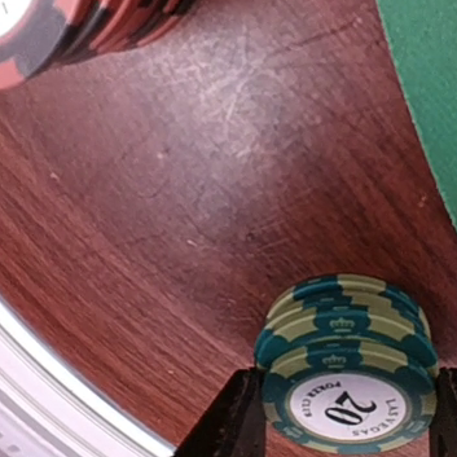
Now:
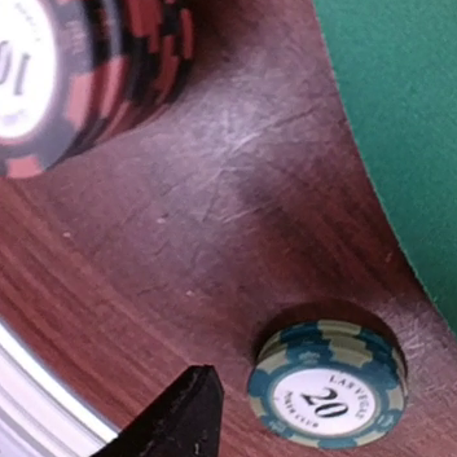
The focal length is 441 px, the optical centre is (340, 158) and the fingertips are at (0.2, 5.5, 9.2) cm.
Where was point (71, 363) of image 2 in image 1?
[57, 324]
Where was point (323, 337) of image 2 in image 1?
[343, 293]
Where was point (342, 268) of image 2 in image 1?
[369, 213]
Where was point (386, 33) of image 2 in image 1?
out of view
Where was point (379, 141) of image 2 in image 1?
[422, 64]
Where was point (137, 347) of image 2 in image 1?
[130, 305]
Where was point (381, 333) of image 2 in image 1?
[407, 290]
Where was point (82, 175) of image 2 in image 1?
[72, 105]
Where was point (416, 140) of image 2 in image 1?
out of view
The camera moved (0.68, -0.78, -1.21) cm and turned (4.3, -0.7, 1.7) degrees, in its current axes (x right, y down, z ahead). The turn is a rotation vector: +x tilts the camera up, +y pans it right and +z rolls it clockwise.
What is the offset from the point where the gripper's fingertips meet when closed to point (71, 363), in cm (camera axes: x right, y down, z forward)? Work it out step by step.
Same point in image 1: (57, 324)
Lens distortion: too large to triangulate
Estimated depth ≈ 11.7 cm
Right of the camera ≈ -9.0 cm
Down from the camera ≈ 6.8 cm
From the fingertips = (right, down, depth) − fingertips = (-9.0, 6.8, 11.7) − (0.2, 5.5, 9.2) = (-9.2, 1.3, 2.5) cm
If I closed now, would that point be between the fingertips? no
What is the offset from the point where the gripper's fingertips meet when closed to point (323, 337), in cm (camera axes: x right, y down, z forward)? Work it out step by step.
Same point in image 1: (343, 293)
Lens distortion: noticeable, but triangulation still works here
Corrected for the turn = (343, 293) rotated by (-4.3, 0.7, -1.7) degrees = (353, 330)
Disparity in x = 353 − 323 = 30 px
Pixels from centre = 353 − 340 = 13 px
Depth = (focal length × move right − pixels from centre × move ahead) ÷ disparity = (441 × 0.68 − 13 × (-1.21)) ÷ 30 = (299.88 − (-15.73)) ÷ 30 = 315.61 ÷ 30 = 10.5 cm
Right of the camera ≈ -0.4 cm
Down from the camera ≈ 4.5 cm
From the fingertips = (right, down, depth) − fingertips = (-0.4, 4.5, 10.5) − (0.2, 5.5, 9.2) = (-0.6, -1.0, 1.3) cm
If I closed now, would that point be between the fingertips? no
